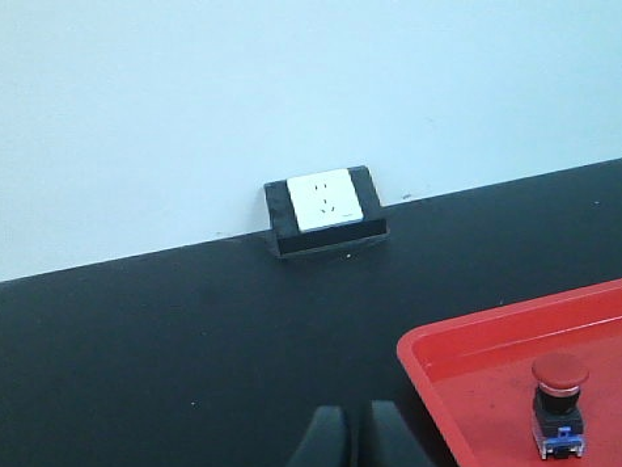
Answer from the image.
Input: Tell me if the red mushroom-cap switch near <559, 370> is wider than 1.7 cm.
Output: Yes
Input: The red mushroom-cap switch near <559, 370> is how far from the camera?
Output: 45.5 cm
